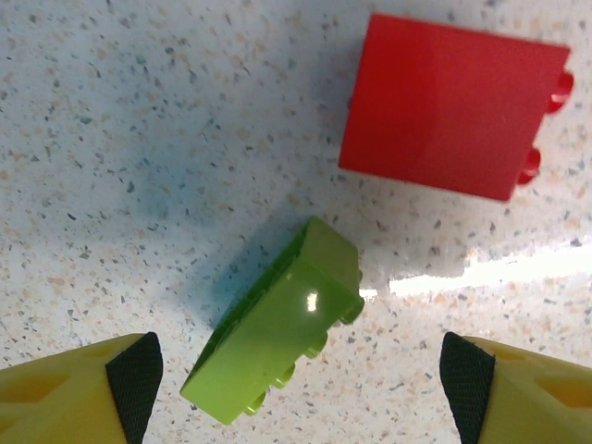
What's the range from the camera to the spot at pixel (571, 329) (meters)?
0.118m
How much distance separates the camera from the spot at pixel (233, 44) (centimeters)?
10.4cm
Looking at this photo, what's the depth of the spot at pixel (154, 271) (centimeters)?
13.5cm
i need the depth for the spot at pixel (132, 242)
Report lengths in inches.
5.2in
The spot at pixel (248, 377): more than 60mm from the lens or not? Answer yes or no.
yes
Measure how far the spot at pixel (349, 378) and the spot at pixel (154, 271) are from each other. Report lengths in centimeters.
8.5cm
